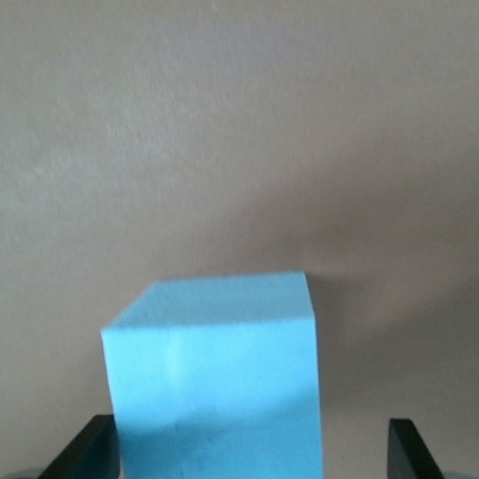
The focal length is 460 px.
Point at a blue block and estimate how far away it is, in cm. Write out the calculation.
Position in the image: (211, 368)
Edges: (112, 401), (317, 387)
Span in the image = √((317 − 112)² + (401 − 387)²) = 205 px
True span ≈ 5.6 cm
Depth = focal length × true span / span in the image = 460 × 5.6 / 205 = 12.6 cm
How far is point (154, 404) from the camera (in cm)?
12.4
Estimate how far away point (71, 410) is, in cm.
19.6
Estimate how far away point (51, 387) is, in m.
0.194
